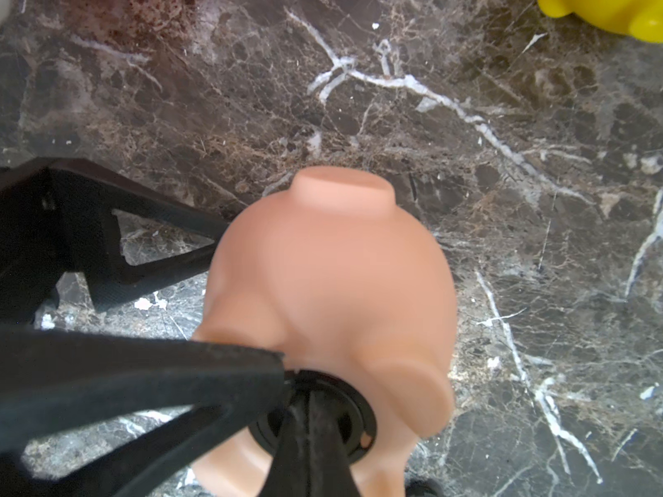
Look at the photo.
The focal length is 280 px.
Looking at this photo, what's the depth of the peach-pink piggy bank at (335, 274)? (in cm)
~8.2 centimeters

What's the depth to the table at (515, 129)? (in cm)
~19.1 centimeters

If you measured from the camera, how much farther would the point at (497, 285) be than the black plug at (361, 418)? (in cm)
~11.2 centimeters

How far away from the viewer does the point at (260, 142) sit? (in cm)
~17.3 centimeters

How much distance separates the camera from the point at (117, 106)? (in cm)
~16.2 centimeters

